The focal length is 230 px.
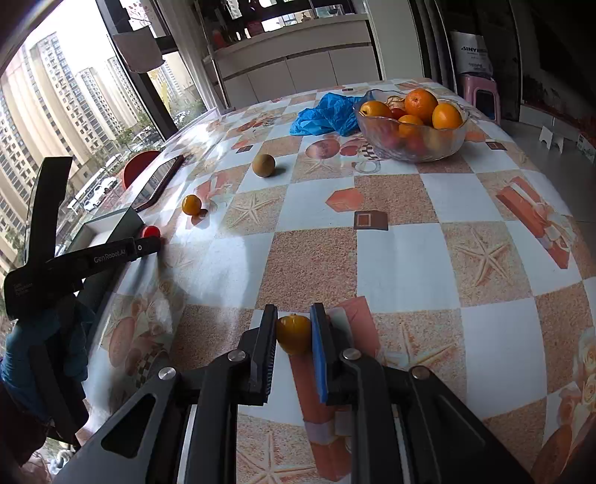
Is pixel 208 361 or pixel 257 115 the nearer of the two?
pixel 208 361

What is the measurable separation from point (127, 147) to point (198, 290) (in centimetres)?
353.4

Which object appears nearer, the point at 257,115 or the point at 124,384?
the point at 124,384

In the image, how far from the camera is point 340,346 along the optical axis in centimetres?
8.5

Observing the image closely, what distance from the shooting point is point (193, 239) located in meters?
0.214

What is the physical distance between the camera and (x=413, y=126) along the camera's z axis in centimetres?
15.0

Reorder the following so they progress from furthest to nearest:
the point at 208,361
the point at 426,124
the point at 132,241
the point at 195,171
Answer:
the point at 195,171, the point at 426,124, the point at 132,241, the point at 208,361

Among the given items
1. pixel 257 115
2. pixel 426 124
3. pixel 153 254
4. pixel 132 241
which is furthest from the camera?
pixel 257 115

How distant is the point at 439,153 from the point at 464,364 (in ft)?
0.588

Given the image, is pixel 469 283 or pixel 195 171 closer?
pixel 469 283

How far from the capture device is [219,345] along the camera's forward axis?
0.438 ft

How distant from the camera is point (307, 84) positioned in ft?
4.003

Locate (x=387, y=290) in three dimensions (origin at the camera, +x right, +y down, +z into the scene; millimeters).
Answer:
(56, 21, 126)

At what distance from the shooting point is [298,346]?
0.361 ft

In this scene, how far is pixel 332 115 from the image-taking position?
25.4 centimetres

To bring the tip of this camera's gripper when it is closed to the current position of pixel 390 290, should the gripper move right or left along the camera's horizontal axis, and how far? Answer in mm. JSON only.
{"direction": "right", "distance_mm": 56}

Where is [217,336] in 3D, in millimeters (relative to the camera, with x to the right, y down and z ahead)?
(-50, 54, 139)

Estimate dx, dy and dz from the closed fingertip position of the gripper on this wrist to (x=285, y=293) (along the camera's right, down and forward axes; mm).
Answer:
(-6, -12, 17)

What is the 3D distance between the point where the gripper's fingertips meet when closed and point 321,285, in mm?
27

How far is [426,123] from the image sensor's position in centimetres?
17.9

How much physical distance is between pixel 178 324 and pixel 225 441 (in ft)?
0.440

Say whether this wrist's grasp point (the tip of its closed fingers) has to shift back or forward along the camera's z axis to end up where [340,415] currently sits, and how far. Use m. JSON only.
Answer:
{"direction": "back", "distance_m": 0.038}

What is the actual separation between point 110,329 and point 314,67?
1622 millimetres

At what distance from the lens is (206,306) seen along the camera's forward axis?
0.157 m

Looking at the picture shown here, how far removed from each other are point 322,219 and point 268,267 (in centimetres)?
5.7

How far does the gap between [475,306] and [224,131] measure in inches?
20.41

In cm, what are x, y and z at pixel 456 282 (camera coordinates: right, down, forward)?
(10.0, 1.7, 11.2)
